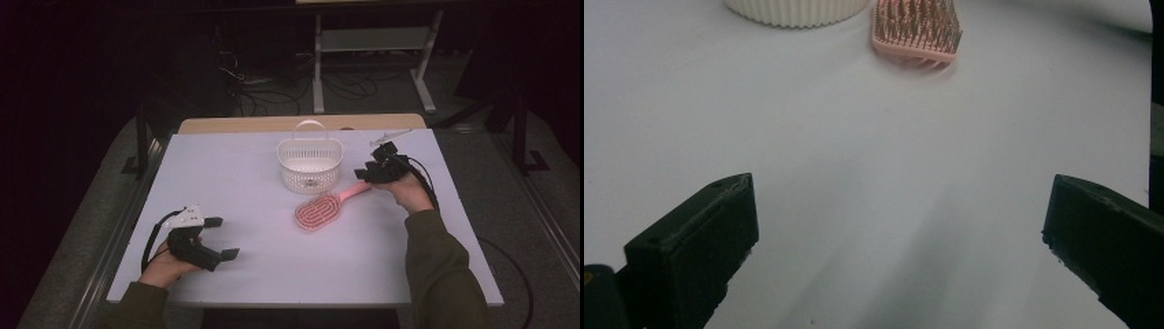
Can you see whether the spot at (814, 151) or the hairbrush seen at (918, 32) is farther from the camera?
The hairbrush seen at (918, 32) is further away.
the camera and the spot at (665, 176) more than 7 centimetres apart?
yes
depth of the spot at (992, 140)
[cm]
The depth is 20.5 centimetres.
